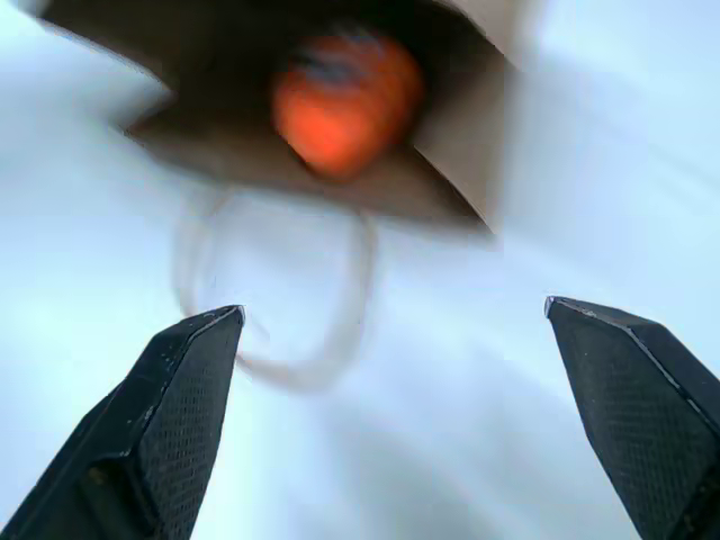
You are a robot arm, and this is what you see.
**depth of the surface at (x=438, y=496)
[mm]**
Looks like 145mm.

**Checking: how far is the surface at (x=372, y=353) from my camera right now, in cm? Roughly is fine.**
It's about 18cm away.

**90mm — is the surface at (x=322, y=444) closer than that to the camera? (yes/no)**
no

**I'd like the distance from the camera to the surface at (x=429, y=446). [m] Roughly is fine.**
Roughly 0.16m from the viewpoint.

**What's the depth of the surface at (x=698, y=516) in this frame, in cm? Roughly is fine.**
About 6cm.

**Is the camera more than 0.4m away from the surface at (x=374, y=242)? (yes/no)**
no

